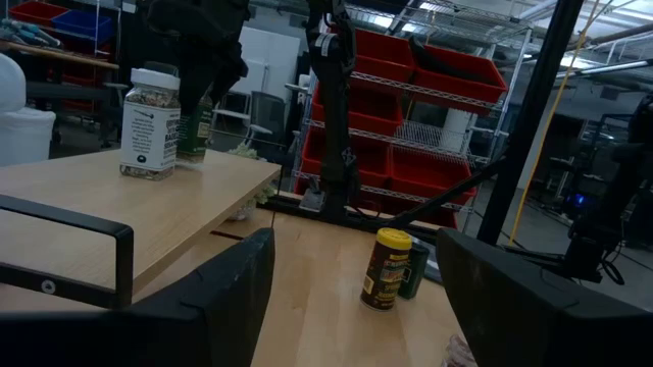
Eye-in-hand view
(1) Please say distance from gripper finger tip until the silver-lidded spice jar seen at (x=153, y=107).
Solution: The silver-lidded spice jar seen at (x=153, y=107) sits 0.292 m from the gripper's fingertips.
